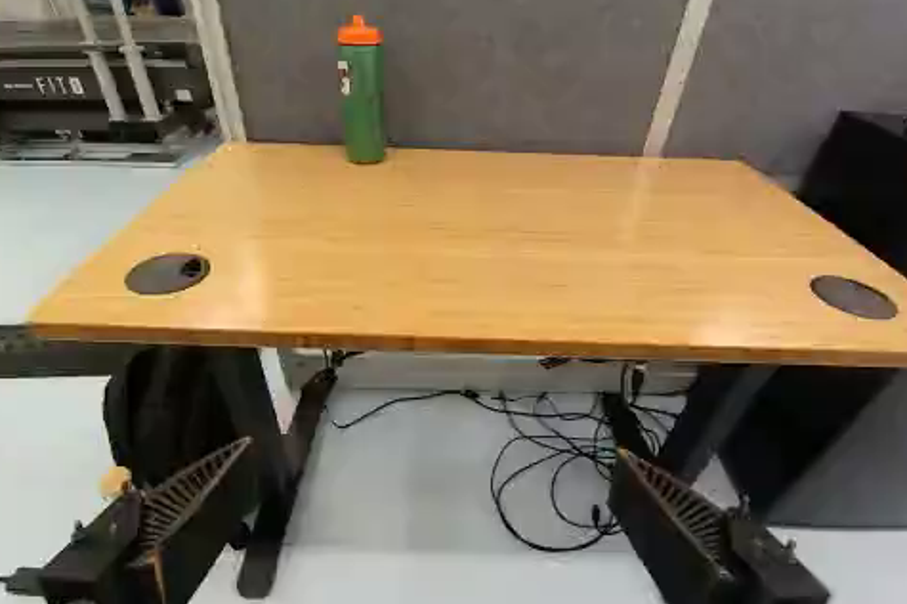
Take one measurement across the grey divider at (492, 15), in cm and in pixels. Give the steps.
Real size ≈ 80.2 cm
Endpoints: (226, 15), (680, 15)
Size in pixels = 680 − 226 = 454 px
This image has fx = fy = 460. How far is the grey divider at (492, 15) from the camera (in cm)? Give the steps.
Distance = focal length × real size / size in pixels = 460 × 80.2 / 454 = 81.3 cm
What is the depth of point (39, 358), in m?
1.429
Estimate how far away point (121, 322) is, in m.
0.466
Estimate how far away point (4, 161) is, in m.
2.749
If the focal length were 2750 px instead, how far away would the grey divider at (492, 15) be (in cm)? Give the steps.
Distance = focal length × real size / size in pixels = 2750 × 80.2 / 454 = 485.8 cm
